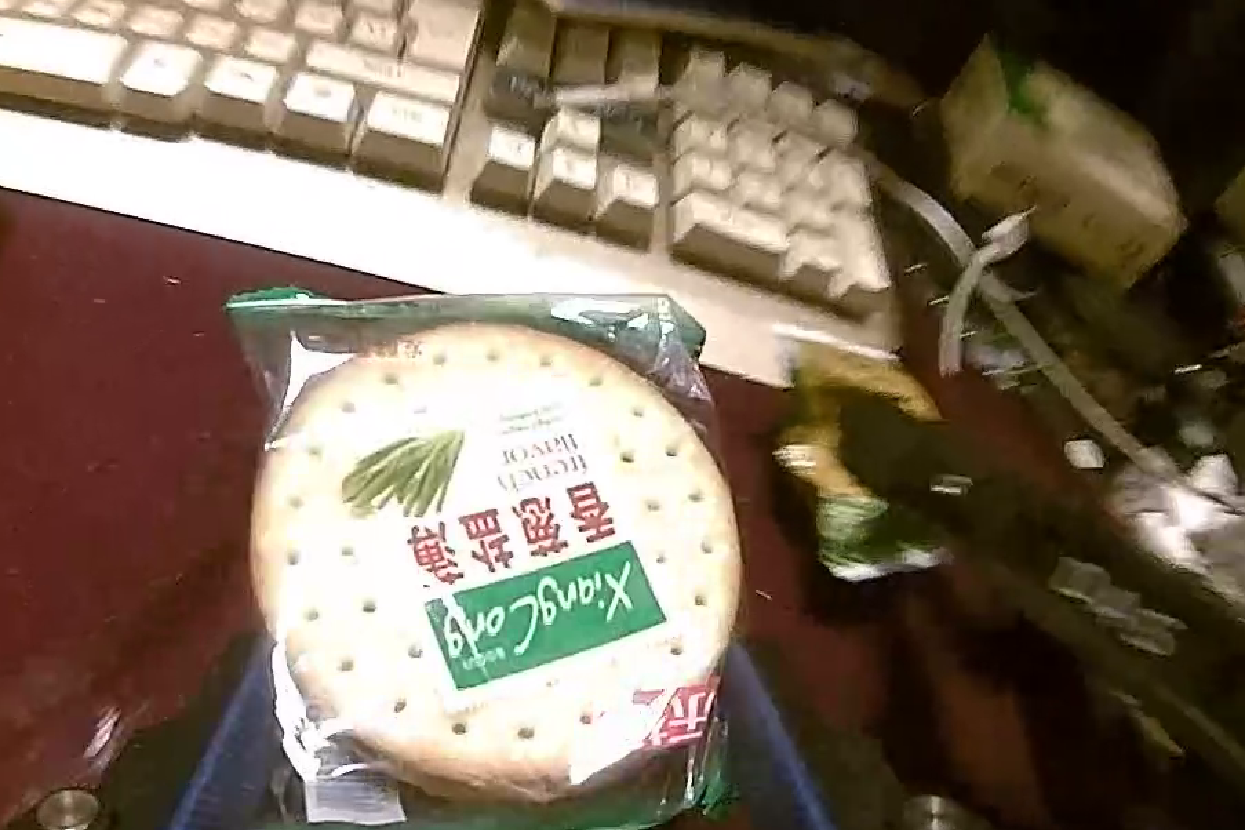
Check whether the width of the round cracker pack is under 20 centimetres. Write 1 for yes and 0 for no.
1
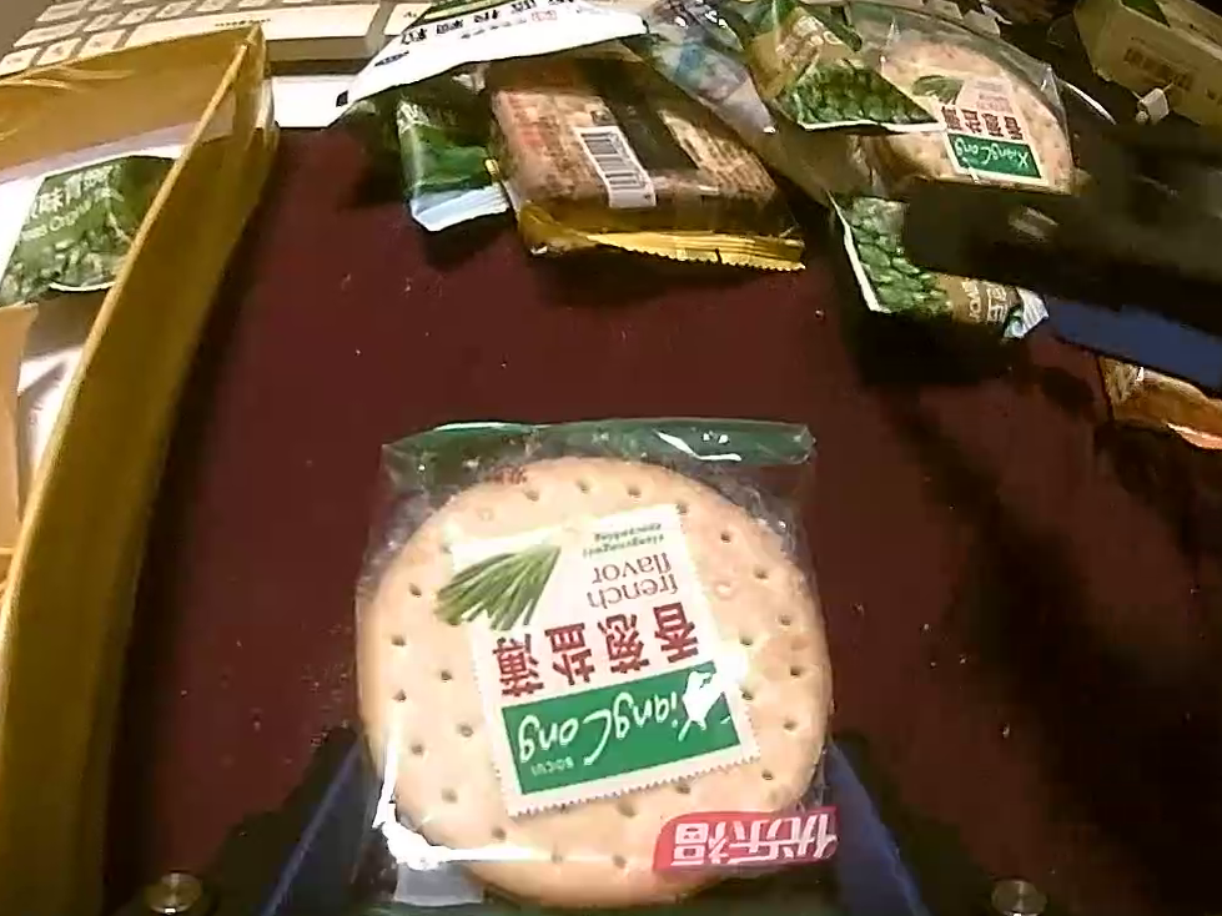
Check whether the width of the round cracker packet @ (x=589, y=612) is under 10 centimetres. Write 1 for yes and 0 for no.
1
